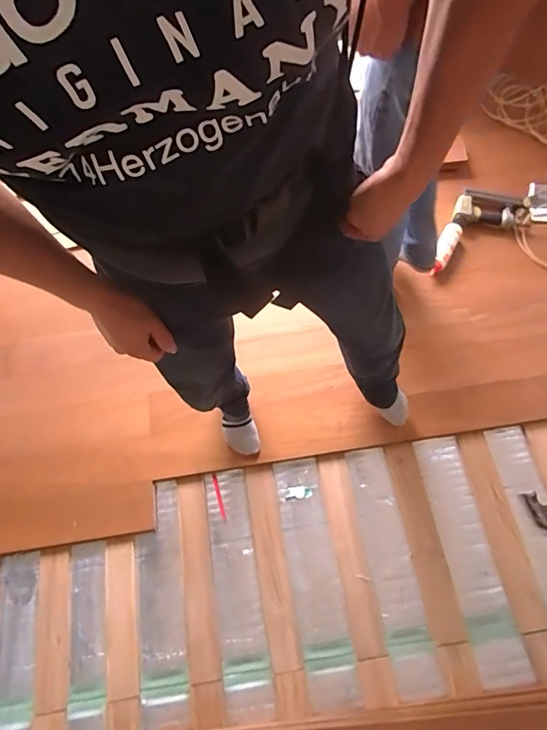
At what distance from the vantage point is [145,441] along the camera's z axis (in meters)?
1.404

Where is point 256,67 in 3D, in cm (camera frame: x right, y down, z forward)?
(-0.9, -15.2, 22.4)

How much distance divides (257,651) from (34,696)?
1.951 ft

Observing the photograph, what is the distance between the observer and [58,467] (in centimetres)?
138.3

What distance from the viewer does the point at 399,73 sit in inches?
30.36

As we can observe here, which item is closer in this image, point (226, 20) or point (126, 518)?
point (226, 20)

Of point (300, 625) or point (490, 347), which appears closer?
point (300, 625)

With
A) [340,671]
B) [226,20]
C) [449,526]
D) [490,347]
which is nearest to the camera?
[226,20]

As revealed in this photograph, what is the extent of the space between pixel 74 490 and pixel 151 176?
4.194ft

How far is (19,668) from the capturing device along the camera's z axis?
46.58 inches

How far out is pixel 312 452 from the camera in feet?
4.475

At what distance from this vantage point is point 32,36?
7.45 inches

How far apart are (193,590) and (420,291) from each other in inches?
46.95

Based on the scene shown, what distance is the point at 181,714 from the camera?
110.2 centimetres

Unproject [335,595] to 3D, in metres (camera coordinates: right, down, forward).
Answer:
(0.170, 0.637, 1.215)

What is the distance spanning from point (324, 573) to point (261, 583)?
0.179 m

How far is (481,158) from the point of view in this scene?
1771 millimetres

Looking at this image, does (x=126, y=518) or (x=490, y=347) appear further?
(x=490, y=347)

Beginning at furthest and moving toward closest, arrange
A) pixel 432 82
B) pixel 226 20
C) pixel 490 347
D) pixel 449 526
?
pixel 490 347, pixel 449 526, pixel 432 82, pixel 226 20

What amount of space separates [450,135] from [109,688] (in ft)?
4.657

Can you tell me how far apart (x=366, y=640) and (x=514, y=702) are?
15.41 inches

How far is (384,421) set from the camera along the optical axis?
137.5 centimetres

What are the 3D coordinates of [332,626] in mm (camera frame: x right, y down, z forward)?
(160, 704, 1184)
